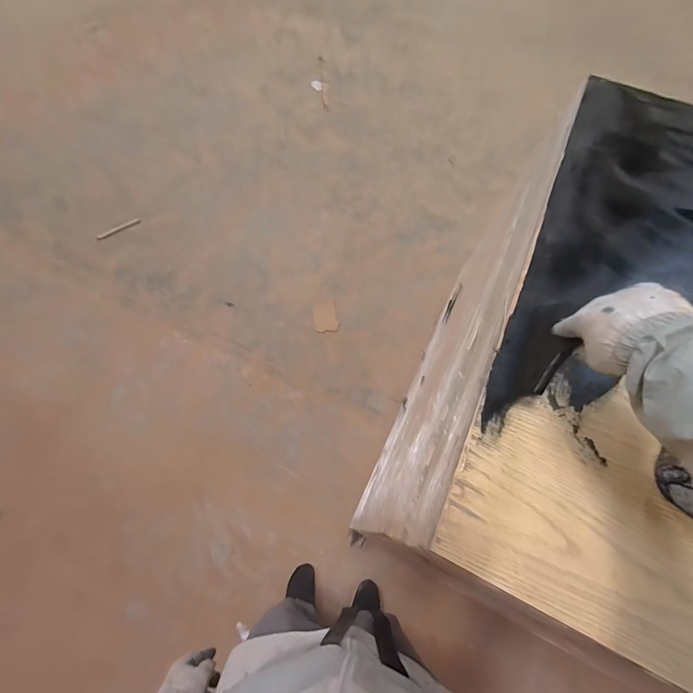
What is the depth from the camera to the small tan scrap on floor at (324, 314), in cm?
168.2
